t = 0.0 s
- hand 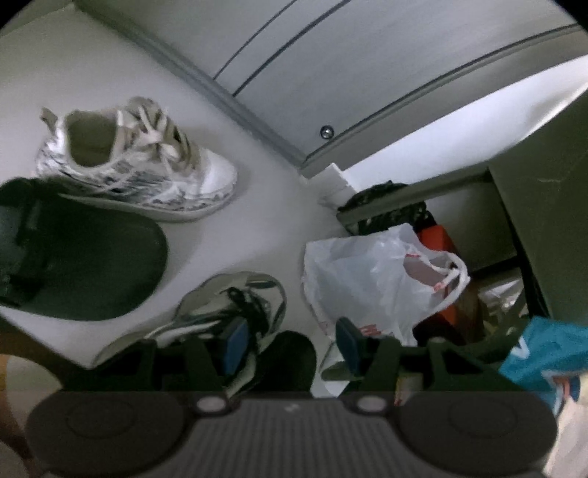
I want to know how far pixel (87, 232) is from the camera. 17.6 centimetres
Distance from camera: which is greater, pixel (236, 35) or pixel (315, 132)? Pixel (315, 132)
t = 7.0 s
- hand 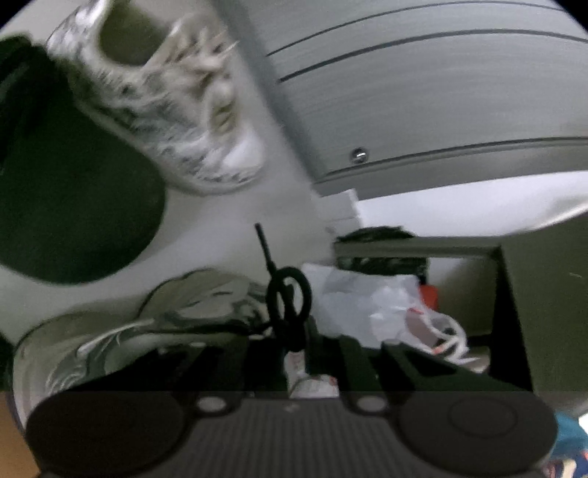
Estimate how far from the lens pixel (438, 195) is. 45.5 centimetres
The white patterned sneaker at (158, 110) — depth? 15.1 centimetres
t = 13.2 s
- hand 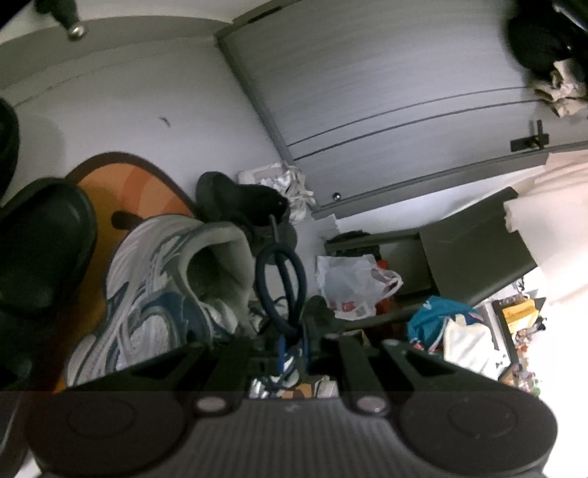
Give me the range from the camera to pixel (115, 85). 26.0 centimetres
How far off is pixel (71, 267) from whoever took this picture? 15.3 centimetres
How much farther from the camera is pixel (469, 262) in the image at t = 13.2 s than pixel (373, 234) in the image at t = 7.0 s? 15.2 centimetres
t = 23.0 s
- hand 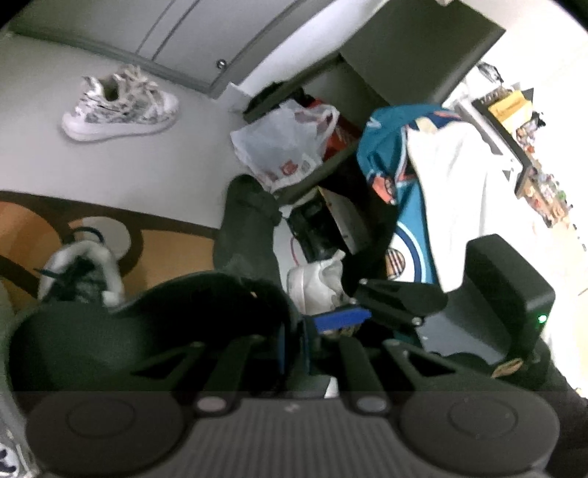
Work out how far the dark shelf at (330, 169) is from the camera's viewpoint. 56.6 centimetres
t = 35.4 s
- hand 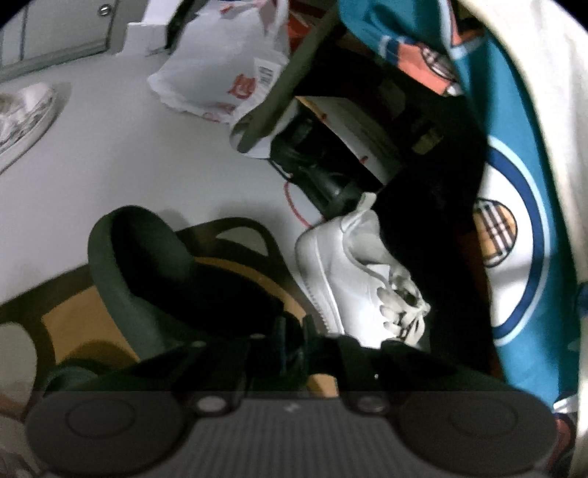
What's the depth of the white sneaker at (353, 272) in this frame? 26.8 centimetres
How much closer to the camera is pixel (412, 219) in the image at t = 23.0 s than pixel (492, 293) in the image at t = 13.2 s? 26.1 centimetres
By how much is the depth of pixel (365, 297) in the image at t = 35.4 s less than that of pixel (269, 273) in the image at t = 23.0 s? 18.6 centimetres
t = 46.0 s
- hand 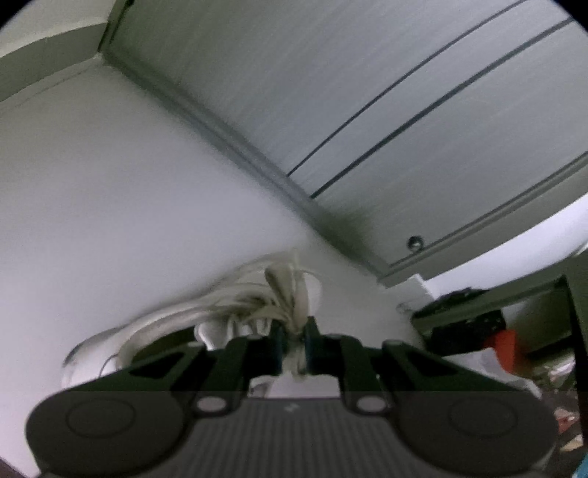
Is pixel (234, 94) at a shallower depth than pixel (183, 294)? No
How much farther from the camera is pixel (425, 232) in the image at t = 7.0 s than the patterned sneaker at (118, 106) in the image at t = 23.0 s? 20.8 centimetres
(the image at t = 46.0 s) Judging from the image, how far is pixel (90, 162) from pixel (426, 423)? 38.6 centimetres
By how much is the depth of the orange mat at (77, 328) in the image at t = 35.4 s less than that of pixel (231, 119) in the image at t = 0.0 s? 28.3 centimetres
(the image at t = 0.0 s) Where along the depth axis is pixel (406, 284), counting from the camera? 36.5 centimetres
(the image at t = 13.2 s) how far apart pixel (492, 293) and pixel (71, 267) 87.7 centimetres
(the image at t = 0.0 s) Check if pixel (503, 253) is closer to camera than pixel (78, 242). No
